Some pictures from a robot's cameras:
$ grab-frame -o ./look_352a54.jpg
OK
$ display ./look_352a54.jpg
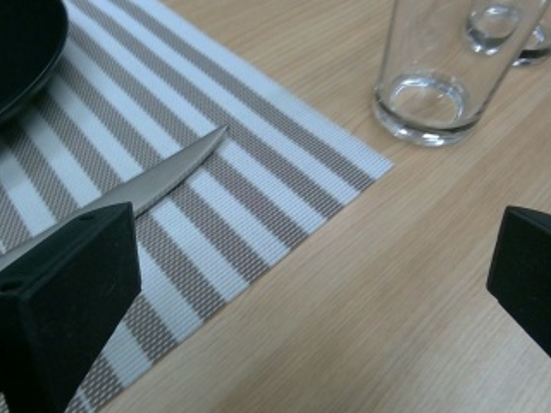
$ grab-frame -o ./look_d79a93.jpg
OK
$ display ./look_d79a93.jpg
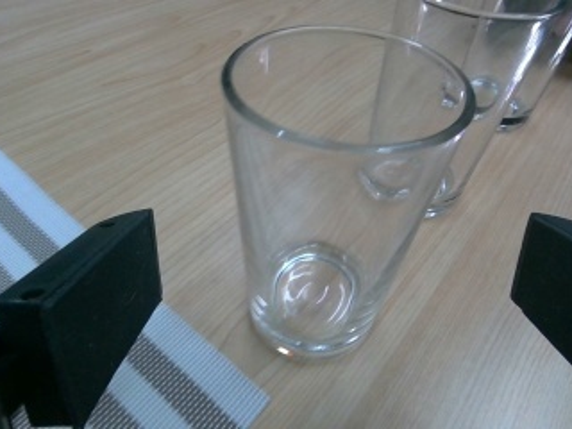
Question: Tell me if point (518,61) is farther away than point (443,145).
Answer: Yes

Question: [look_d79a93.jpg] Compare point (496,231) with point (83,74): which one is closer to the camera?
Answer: Point (496,231)

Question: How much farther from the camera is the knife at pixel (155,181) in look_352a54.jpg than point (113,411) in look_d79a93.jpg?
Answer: 0.032 metres

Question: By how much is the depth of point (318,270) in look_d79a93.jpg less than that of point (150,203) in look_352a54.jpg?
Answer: 0.058 metres

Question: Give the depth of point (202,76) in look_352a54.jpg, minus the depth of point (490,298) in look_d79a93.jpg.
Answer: 0.048 metres

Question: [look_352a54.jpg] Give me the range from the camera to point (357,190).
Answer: 0.178 metres

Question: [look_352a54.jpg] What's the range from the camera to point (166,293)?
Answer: 0.149 metres

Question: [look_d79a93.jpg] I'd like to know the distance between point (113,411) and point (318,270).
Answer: 0.098 metres

